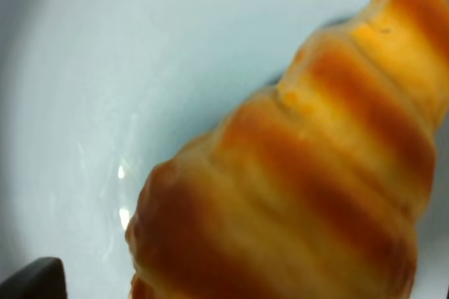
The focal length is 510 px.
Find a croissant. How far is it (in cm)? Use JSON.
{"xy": [270, 236], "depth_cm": 12.0}
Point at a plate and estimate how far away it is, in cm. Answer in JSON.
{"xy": [106, 61], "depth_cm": 15.2}
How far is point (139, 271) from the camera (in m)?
0.130
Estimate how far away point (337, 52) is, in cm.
13.0
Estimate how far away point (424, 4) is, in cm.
13.3
